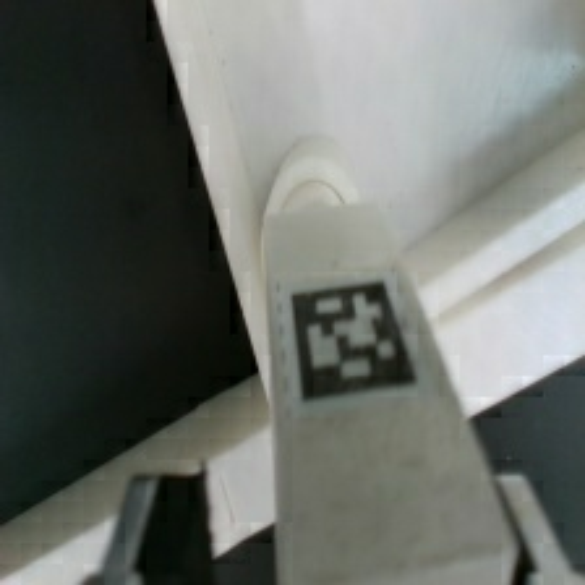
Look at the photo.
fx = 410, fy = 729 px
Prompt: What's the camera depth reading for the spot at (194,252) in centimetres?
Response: Close to 16.0 cm.

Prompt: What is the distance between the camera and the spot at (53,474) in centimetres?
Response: I'd say 18.1 cm.

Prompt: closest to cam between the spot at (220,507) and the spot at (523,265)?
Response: The spot at (523,265) is closer.

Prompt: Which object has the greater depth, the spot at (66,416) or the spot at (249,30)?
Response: The more distant is the spot at (66,416).

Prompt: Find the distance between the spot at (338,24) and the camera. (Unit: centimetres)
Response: Its depth is about 13.8 cm.

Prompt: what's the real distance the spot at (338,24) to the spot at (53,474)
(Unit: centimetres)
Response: Around 15.9 cm.

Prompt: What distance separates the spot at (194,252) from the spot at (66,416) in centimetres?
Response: I get 7.1 cm.

